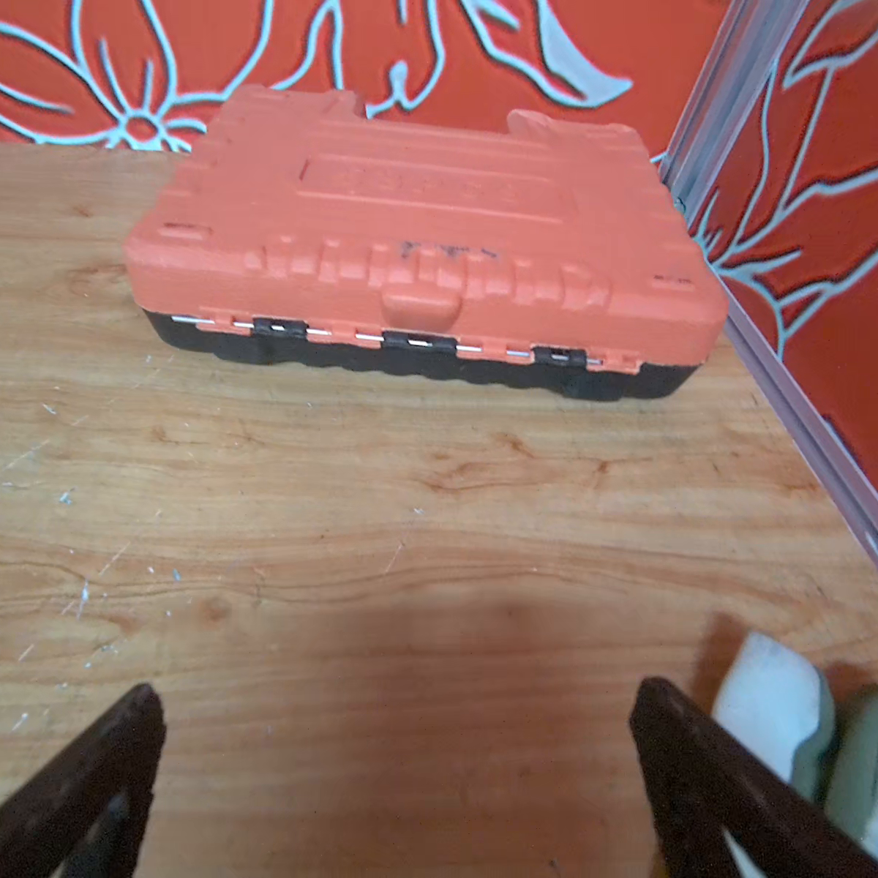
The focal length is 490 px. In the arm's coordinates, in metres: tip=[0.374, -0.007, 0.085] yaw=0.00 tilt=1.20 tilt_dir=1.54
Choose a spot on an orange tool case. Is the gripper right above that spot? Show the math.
Orange tool case: at (417, 227)
Spot straight below the gripper: (385, 778)
Error right in the picture ~ 0.008 m
Error up in the picture ~ 0.197 m
Picture right, in the arm's axes = (cos(yaw), sin(yaw)) = (cos(0.00), sin(0.00)) = (1.000, 0.000)
Picture up, in the arm's axes = (-sin(yaw), cos(yaw)) = (0.000, 1.000)
Move = error right * picture right + error up * picture up = 0.008 * (1.000, 0.000) + 0.197 * (0.000, 1.000) = (0.008, 0.197) m
Target = tip + move = (0.374, -0.007) + (0.008, 0.197) = (0.382, 0.190) m
Length of the move = sqrt(0.008**2 + 0.197**2) = 0.197 m
Lined up (within 0.02 m)? 0.197 >= 0.02, so no
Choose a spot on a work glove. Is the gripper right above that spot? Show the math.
Work glove: at (850, 744)
Spot straight below the gripper: (385, 778)
Error right in the picture ~ 0.139 m
Error up in the picture ~ 0.008 m
Picture right, in the arm's axes = (cos(yaw), sin(yaw)) = (cos(0.00), sin(0.00)) = (1.000, 0.000)
Picture up, in the arm's axes = (-sin(yaw), cos(yaw)) = (0.000, 1.000)
Move = error right * picture right + error up * picture up = 0.139 * (1.000, 0.000) + 0.008 * (0.000, 1.000) = (0.139, 0.008) m
Target = tip + move = (0.374, -0.007) + (0.139, 0.008) = (0.513, 0.001) m
Length of the move = sqrt(0.139**2 + 0.008**2) = 0.139 m
Lined up (within 0.02 m)? 0.139 >= 0.02, so no
